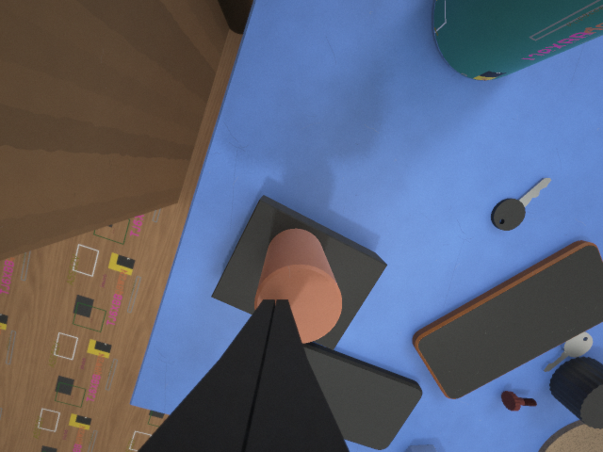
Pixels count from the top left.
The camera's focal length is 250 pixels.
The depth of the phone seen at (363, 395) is 21 centimetres.
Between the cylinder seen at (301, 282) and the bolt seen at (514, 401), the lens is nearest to the cylinder.
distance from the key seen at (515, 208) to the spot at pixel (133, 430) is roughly 145 centimetres
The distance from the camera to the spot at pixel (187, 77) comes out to 60 centimetres.
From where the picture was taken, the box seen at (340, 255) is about 16 centimetres away.
